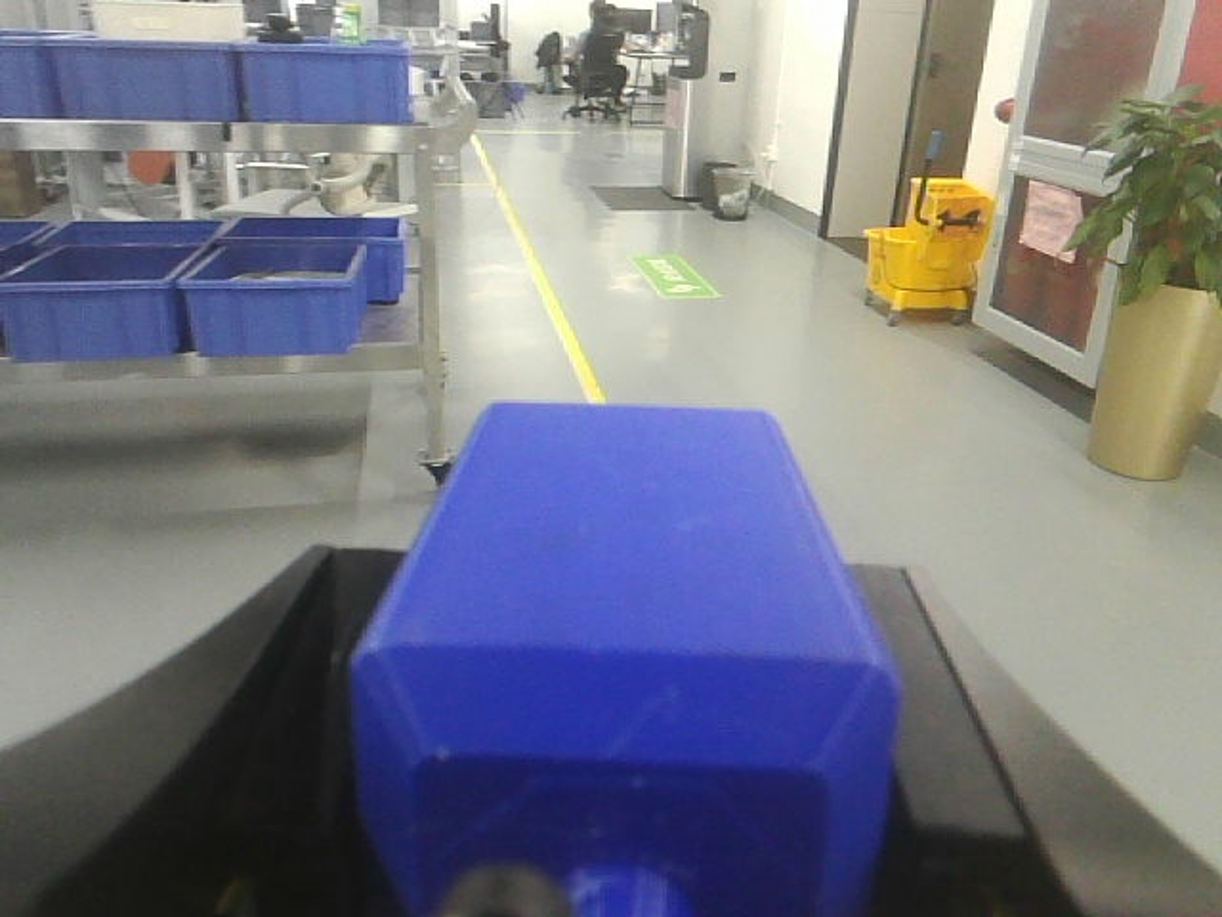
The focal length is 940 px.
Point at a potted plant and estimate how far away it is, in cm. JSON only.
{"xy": [1161, 287], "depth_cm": 224.6}
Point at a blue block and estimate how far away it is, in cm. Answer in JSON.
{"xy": [621, 612], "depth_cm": 7.8}
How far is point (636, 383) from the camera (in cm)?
301.9
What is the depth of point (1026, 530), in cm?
220.0
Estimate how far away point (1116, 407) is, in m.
2.387
